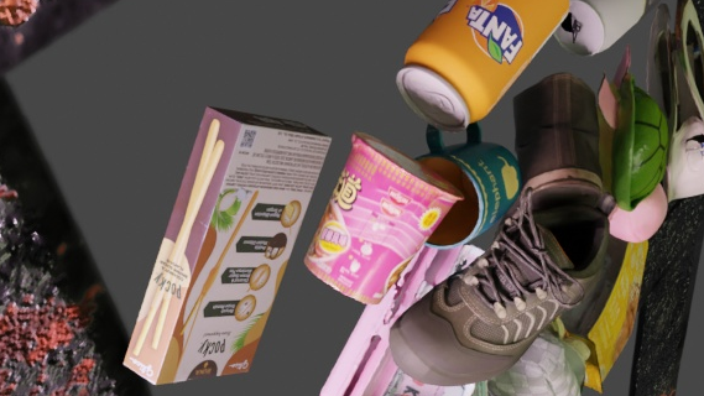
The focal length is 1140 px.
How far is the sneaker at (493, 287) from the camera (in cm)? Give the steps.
Edge pixels: (601, 194), (418, 381)
Physical span across the view ≈ 22.2 cm
Apparent span = √((601 - 418)² + (381 - 194)²) = 262 px
Depth = focal length · physical span / apparent span = 1140 · 22.2 / 262 = 96.6 cm
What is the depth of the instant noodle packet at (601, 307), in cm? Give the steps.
Edge pixels: (648, 246), (581, 379)
Physical span across the view ≈ 19.1 cm
Apparent span = √((648 - 581)² + (379 - 246)²) = 149 px
Depth = focal length · physical span / apparent span = 1140 · 19.1 / 149 = 146.1 cm
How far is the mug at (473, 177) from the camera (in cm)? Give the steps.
Edge pixels: (469, 125), (468, 243)
Physical span across the view ≈ 10.2 cm
Apparent span = √((469 - 468)² + (243 - 125)²) = 118 px
Depth = focal length · physical span / apparent span = 1140 · 10.2 / 118 = 98.5 cm
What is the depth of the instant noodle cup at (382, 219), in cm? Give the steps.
Edge pixels: (413, 159), (327, 284)
Physical span across the view ≈ 11.8 cm
Apparent span = √((413 - 327)² + (284 - 159)²) = 152 px
Depth = focal length · physical span / apparent span = 1140 · 11.8 / 152 = 88.5 cm
